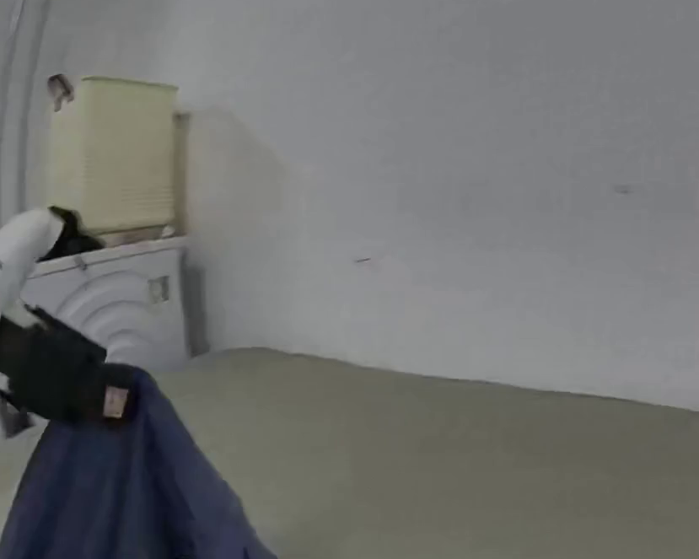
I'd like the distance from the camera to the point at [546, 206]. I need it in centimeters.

100.5 cm

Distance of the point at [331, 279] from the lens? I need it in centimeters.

131.1 cm

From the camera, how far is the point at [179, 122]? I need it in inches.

62.9 in

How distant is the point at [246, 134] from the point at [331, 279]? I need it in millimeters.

534 mm

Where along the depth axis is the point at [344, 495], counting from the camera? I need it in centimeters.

61.2 cm

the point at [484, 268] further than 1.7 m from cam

Nope

